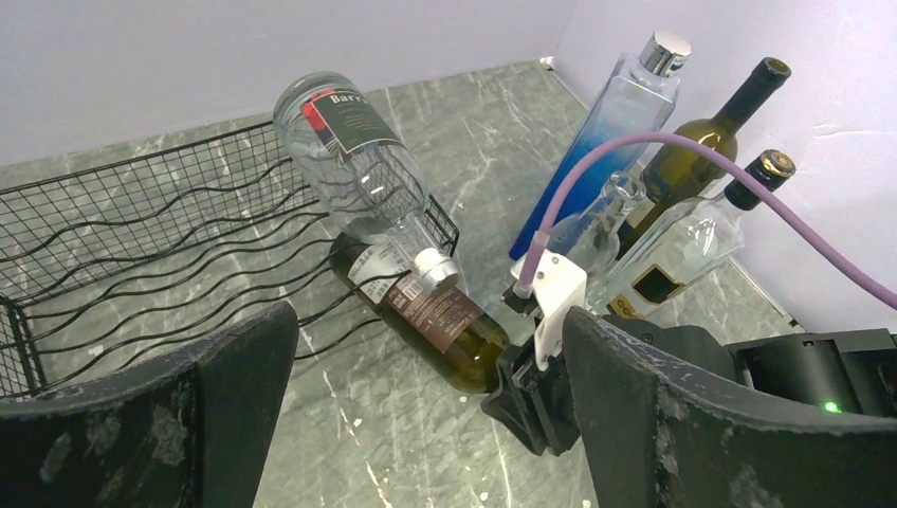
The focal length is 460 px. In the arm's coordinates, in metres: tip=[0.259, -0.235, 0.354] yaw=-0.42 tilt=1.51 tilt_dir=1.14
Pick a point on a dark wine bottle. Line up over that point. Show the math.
Dark wine bottle: pixel (440, 323)
Where the gripper would land: (354, 485)
Gap right in the picture ≈ 0.052 m
Gap up in the picture ≈ 0.115 m
Picture right, in the arm's axes = (cos(yaw), sin(yaw)) = (cos(-0.42), sin(-0.42)) = (0.913, -0.408)
Picture up, in the arm's axes = (-sin(yaw), cos(yaw)) = (0.408, 0.913)
Move = gap right × picture right + gap up × picture up = 0.052 × (0.913, -0.408) + 0.115 × (0.408, 0.913) = (0.094, 0.084) m
Target = tip + move = (0.259, -0.235) + (0.094, 0.084) = (0.353, -0.151) m
Length of the move = √(0.094² + 0.084²) = 0.126 m
Lined up to begin with (within 0.02 m)? 0.126 ≥ 0.02, so no
